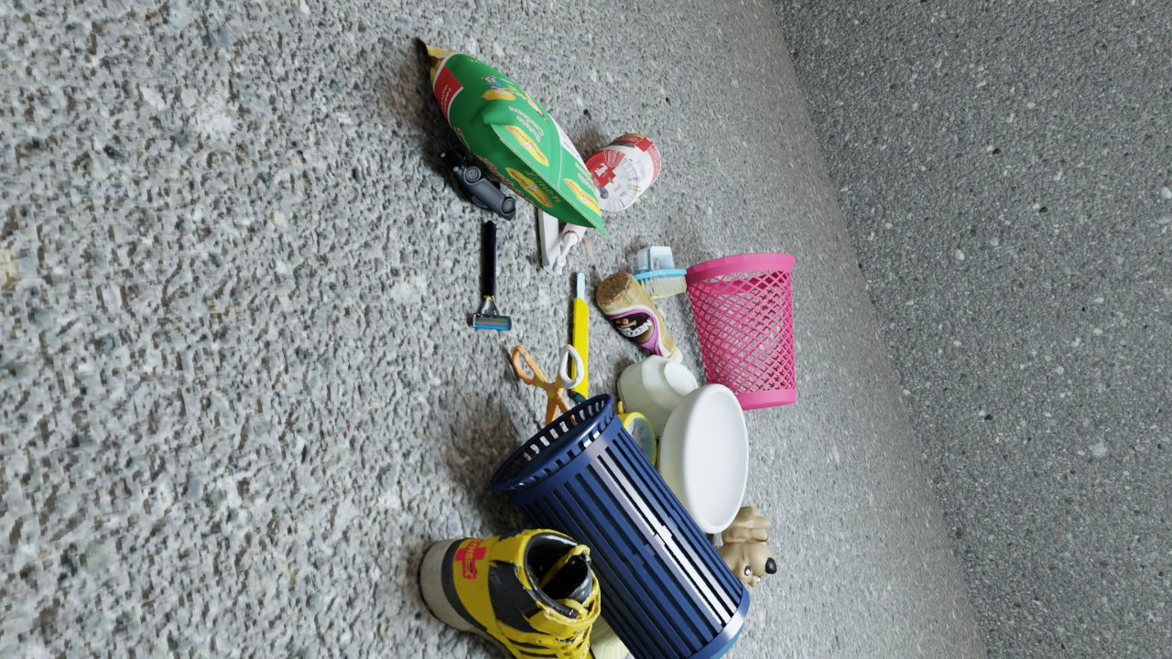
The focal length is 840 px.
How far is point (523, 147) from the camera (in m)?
0.874
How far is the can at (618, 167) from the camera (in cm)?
120.2
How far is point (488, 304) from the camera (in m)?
0.886
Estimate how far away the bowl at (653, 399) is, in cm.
108.6
